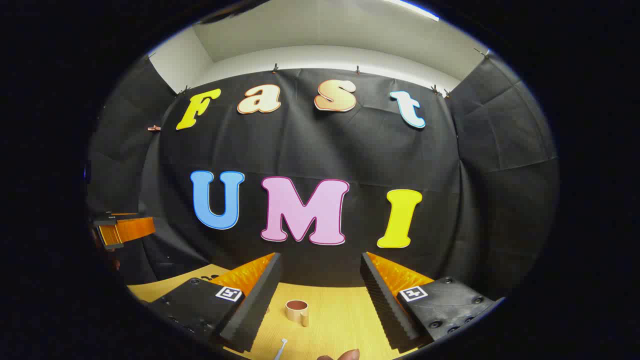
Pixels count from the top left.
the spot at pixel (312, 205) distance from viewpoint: 62.8cm
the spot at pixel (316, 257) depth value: 62.5cm
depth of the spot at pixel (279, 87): 67.7cm
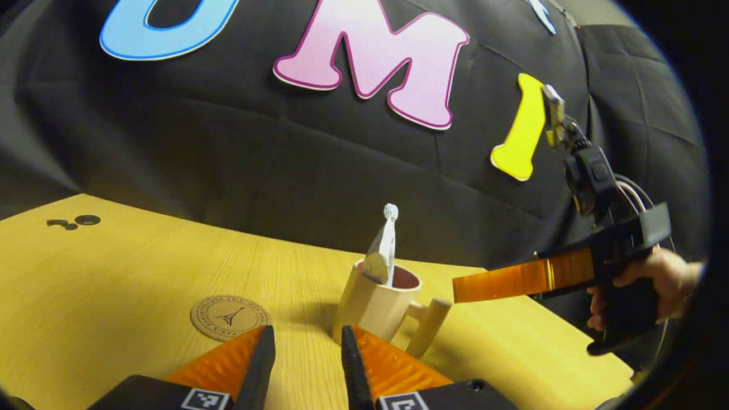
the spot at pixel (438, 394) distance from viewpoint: 6.8cm
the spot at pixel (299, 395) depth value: 15.9cm
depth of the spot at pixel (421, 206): 57.4cm
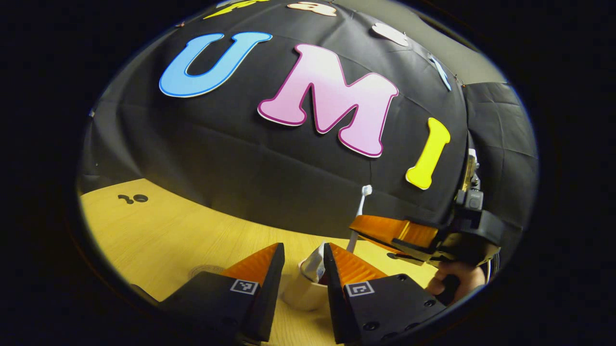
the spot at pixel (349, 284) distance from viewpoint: 6.7cm
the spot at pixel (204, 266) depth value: 18.5cm
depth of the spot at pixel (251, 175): 38.3cm
